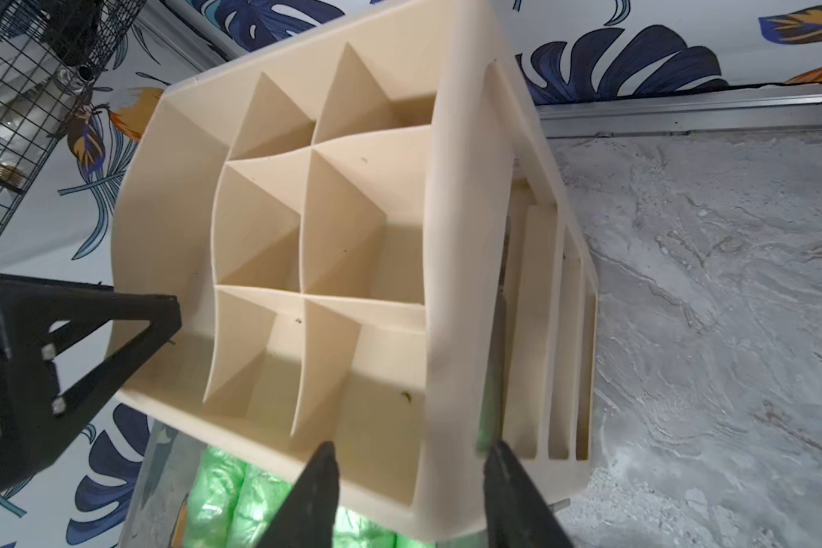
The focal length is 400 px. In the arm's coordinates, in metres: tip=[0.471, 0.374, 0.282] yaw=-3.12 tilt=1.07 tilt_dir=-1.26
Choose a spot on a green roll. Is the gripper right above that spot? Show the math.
Green roll: at (218, 481)
Where the gripper would land: (444, 468)
Offset right in the image: about -0.157 m
Offset up in the image: about -0.002 m
Image right, in the arm's axes = (cos(yaw), sin(yaw)) = (cos(-3.12), sin(-3.12)) = (-1.000, -0.022)
Image up, in the arm's axes = (-sin(yaw), cos(yaw)) = (0.022, -1.000)
Move = offset right * image right + offset up * image up = -0.157 * (-1.000, -0.022) + (-0.002) * (0.022, -1.000) = (0.157, 0.005) m
Target = tip + move = (0.471, 0.374) + (0.157, 0.005) = (0.628, 0.379) m
Length of the move = sqrt(0.157^2 + 0.005^2) = 0.157 m
Lined up (within 0.02 m)? 0.157 >= 0.02, so no
